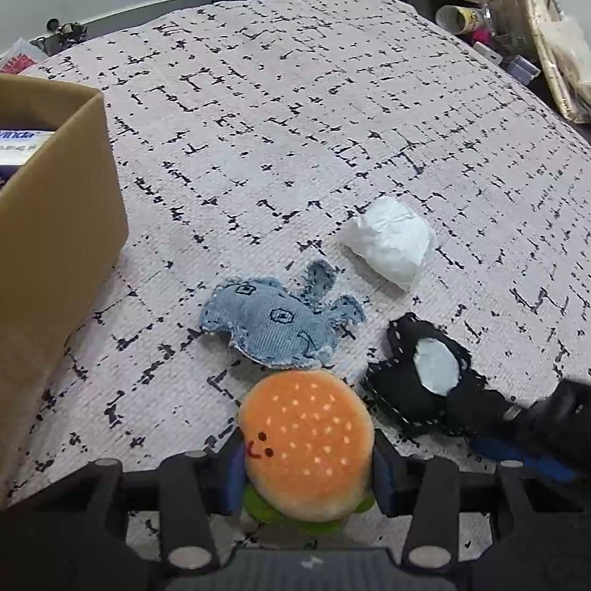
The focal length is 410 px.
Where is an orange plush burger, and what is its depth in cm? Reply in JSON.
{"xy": [307, 447], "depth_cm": 12.1}
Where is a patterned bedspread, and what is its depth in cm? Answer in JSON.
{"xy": [315, 111], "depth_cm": 25.9}
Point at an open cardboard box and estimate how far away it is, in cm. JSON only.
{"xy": [12, 282], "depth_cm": 9.4}
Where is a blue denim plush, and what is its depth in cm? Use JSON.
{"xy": [279, 323], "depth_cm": 16.8}
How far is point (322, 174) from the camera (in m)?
0.231
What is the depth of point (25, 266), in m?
0.098
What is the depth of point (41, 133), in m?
0.109
